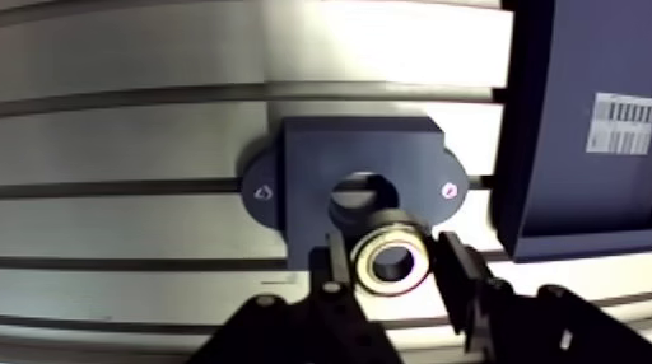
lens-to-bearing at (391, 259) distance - 7.2 in
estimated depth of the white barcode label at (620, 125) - 9.8 in
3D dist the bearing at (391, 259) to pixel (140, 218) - 5.8 in
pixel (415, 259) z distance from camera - 6.9 in
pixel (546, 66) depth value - 8.1 in
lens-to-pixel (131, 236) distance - 10.2 in
